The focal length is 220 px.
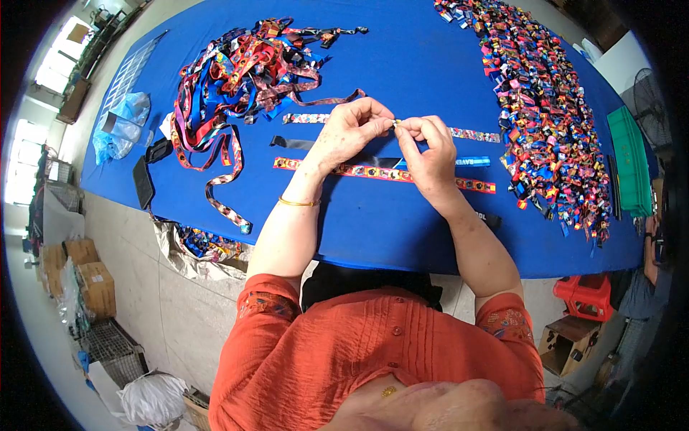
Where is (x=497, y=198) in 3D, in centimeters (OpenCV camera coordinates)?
(31.3, -2.4, 36.3)

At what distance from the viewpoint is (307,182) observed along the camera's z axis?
1.039ft

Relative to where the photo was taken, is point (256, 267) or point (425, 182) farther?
point (256, 267)

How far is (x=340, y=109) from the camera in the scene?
0.286 m

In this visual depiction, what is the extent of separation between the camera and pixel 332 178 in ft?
1.309

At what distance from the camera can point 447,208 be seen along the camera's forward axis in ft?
0.999

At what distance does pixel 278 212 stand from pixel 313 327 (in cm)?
18.1

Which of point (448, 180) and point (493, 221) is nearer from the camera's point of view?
point (448, 180)

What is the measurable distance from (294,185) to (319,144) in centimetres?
7.2

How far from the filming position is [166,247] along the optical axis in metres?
0.789

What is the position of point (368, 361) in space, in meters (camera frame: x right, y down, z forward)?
(0.031, 0.182, 0.218)

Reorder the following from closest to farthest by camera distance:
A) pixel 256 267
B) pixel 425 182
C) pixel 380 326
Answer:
pixel 380 326, pixel 425 182, pixel 256 267

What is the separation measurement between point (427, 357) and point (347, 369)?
0.322ft

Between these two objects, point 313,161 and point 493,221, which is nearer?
point 313,161

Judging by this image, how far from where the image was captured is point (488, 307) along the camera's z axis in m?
0.284

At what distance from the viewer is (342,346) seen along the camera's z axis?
223 millimetres

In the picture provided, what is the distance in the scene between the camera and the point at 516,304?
25.0 centimetres

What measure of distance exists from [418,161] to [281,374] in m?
0.321

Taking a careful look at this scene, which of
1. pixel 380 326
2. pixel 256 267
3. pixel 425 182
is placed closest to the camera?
pixel 380 326

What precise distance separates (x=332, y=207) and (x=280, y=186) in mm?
109

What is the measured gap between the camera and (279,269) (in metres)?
0.343

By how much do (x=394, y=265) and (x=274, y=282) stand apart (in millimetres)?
222

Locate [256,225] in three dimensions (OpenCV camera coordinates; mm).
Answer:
(-168, 30, 410)
